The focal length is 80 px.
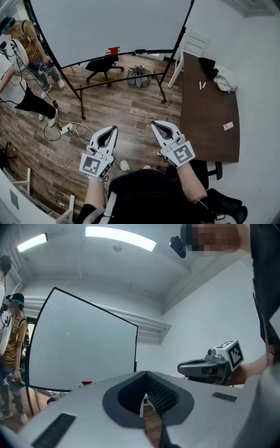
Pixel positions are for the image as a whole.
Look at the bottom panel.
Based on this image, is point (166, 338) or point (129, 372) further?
point (166, 338)

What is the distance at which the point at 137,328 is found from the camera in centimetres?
127.6

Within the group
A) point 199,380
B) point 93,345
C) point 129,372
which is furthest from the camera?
point 129,372

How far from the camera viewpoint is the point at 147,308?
2202 mm

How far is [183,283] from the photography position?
1.591 metres

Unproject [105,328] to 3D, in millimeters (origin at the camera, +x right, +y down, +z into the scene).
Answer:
(-414, -91, 854)

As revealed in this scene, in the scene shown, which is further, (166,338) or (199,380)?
(166,338)

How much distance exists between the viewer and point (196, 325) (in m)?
1.149

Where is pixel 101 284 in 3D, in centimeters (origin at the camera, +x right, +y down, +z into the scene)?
(-121.8, -159.9, 193.1)

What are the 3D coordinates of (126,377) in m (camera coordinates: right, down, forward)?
(-0.017, 0.053, 0.089)

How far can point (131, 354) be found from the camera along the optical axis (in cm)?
109.4

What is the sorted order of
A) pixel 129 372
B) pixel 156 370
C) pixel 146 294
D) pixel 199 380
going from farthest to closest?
1. pixel 146 294
2. pixel 156 370
3. pixel 129 372
4. pixel 199 380

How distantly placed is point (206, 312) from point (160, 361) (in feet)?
5.094

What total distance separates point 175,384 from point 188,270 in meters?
2.527

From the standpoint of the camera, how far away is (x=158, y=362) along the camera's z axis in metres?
1.989

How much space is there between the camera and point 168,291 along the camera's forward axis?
2204mm

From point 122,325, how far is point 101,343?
0.388 metres

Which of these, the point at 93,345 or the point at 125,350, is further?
the point at 125,350

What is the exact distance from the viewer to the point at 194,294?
1.240 m

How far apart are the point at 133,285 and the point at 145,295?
0.528m

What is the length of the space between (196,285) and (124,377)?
6.616 feet

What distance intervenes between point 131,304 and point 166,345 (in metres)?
1.502

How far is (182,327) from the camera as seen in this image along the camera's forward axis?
1.479m
